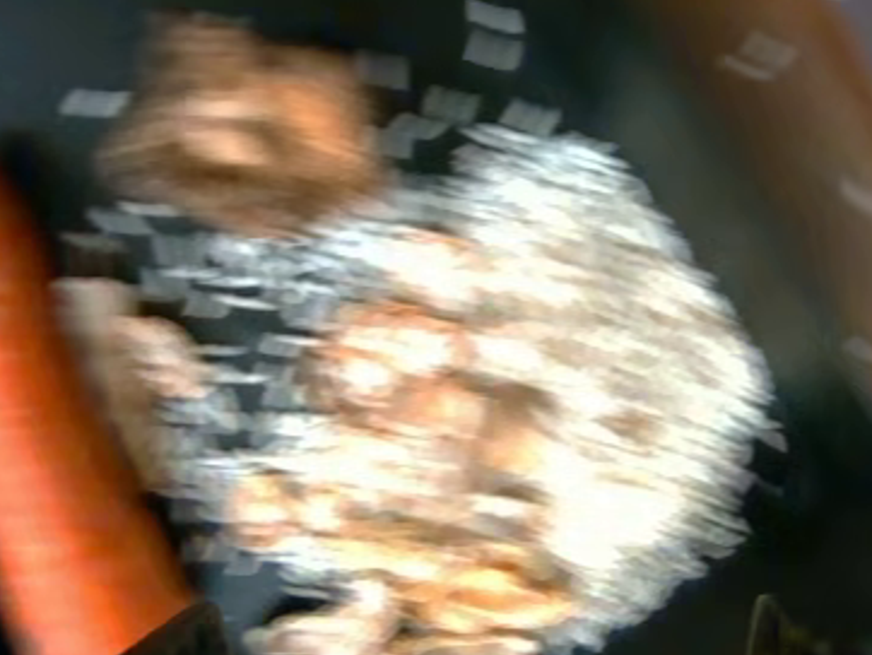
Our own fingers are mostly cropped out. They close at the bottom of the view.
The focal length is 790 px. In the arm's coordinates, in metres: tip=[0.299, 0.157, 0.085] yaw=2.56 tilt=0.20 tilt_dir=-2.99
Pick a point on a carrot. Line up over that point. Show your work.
Carrot: at (85, 579)
Spot straight below the gripper: (435, 395)
Offset right in the picture ≈ -0.078 m
Offset up in the picture ≈ -0.038 m
Picture right, in the arm's axes = (cos(yaw), sin(yaw)) = (cos(2.56), sin(2.56)) = (-0.836, 0.549)
Picture up, in the arm's axes = (-sin(yaw), cos(yaw)) = (-0.549, -0.836)
Move = offset right × picture right + offset up × picture up = -0.078 × (-0.836, 0.549) + (-0.038) × (-0.549, -0.836) = (0.086, -0.011) m
Goal = tip + move = (0.299, 0.157) + (0.086, -0.011) = (0.385, 0.146) m
Length of the move = √(0.086² + (-0.011)²) = 0.087 m
Lined up already (within 0.02 m)? 0.087 ≥ 0.02, so no
